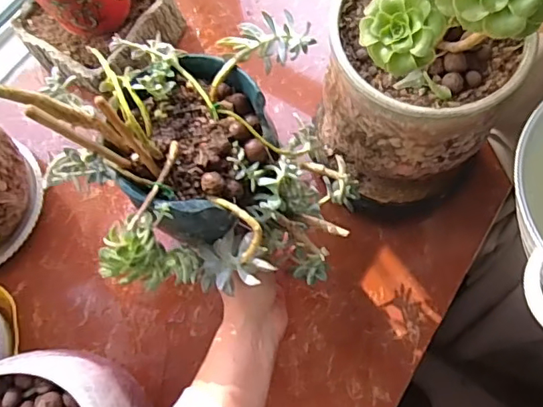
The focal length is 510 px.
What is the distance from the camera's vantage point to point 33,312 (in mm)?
663

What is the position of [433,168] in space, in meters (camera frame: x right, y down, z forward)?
(0.170, -0.037, 0.525)

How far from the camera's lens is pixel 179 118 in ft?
1.458

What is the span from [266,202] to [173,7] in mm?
404

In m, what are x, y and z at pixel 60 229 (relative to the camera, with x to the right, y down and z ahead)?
(-0.271, 0.031, 0.686)

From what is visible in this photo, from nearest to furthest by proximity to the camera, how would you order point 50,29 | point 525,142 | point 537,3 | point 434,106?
1. point 537,3
2. point 525,142
3. point 434,106
4. point 50,29

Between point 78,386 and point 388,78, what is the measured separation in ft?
1.169

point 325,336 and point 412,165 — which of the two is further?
point 325,336

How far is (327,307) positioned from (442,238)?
59.1 centimetres

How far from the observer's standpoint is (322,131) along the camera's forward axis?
639 mm

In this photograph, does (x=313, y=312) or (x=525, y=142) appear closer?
(x=525, y=142)

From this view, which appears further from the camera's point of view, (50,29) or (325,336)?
(50,29)

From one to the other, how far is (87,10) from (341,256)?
1.440ft

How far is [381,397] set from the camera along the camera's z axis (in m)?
0.601

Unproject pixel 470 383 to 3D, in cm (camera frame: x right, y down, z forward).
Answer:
(48.7, 43.4, 126.8)

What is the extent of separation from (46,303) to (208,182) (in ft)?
1.171

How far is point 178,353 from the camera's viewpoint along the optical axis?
63.5cm

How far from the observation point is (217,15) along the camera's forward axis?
76.9 centimetres

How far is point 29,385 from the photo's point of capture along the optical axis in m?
0.449

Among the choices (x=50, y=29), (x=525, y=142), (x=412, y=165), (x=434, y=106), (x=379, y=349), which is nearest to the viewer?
(x=525, y=142)

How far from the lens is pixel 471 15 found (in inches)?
8.25

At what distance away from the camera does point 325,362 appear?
2.021 feet
